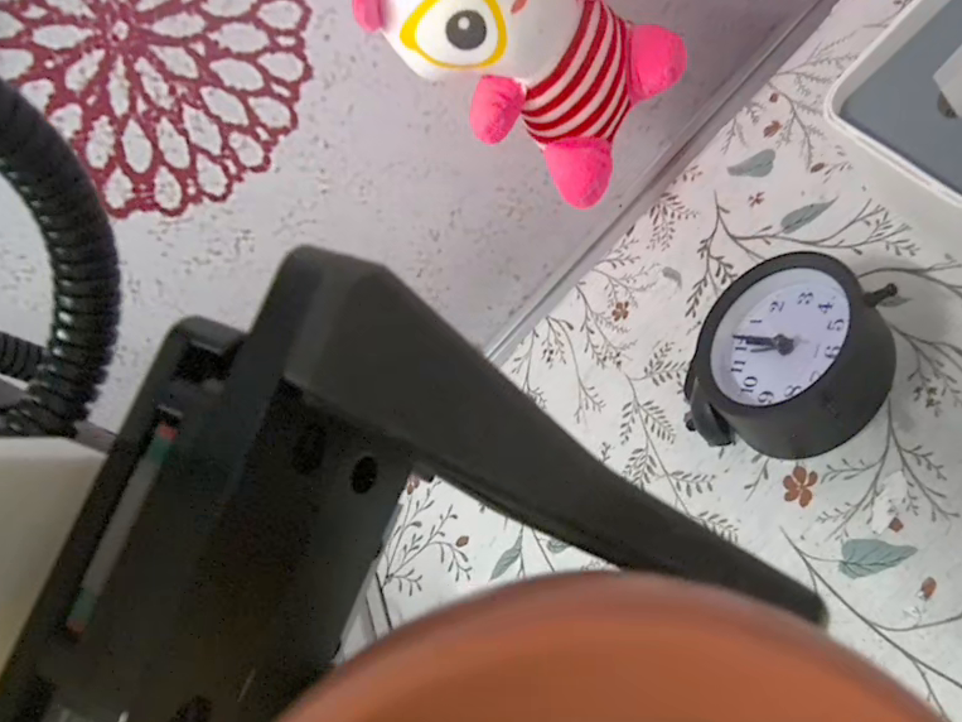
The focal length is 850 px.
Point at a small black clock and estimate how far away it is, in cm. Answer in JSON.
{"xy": [793, 372], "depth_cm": 38.5}
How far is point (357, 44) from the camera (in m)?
0.534
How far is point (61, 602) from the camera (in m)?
0.117
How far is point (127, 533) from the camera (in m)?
0.117
